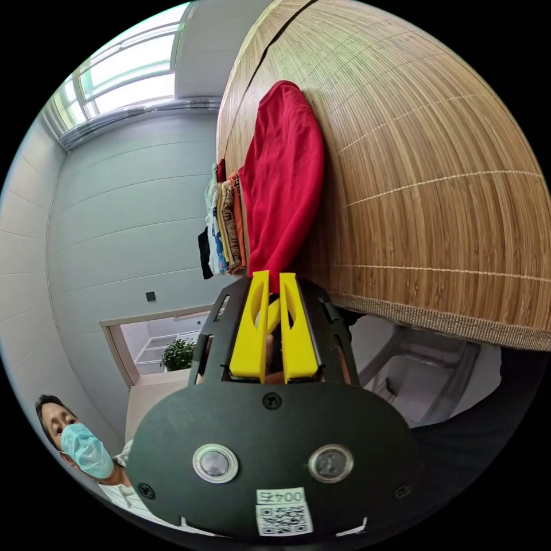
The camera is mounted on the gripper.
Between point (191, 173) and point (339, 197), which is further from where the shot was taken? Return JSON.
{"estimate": "point (191, 173)"}

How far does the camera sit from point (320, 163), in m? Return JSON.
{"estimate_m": 0.18}

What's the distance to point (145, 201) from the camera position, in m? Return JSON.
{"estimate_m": 1.46}

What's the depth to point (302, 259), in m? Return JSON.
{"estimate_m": 0.28}

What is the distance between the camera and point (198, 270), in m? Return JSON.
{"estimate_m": 1.86}

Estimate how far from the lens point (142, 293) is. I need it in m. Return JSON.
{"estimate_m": 1.59}

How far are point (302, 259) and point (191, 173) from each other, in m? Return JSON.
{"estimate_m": 2.23}

